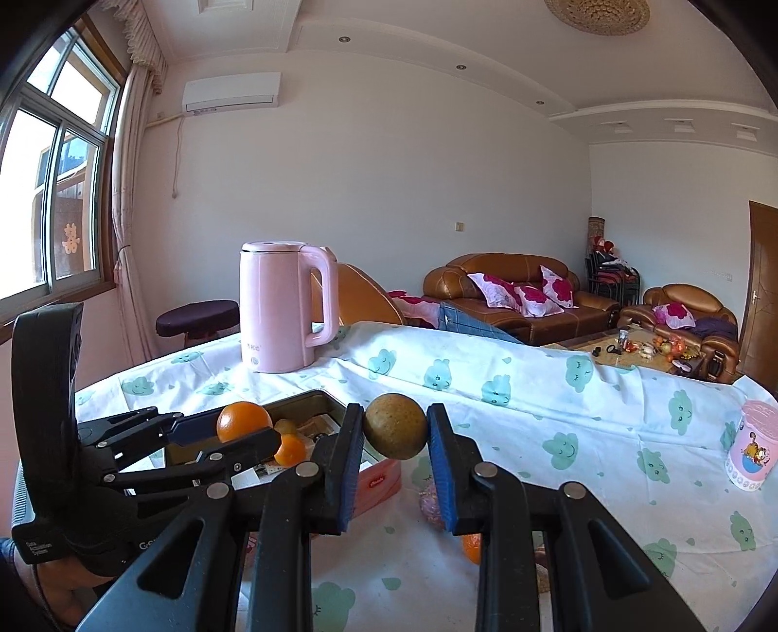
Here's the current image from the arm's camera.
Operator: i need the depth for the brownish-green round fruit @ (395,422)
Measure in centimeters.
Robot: around 10.8 cm
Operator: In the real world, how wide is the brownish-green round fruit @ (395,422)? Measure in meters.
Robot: around 0.027 m
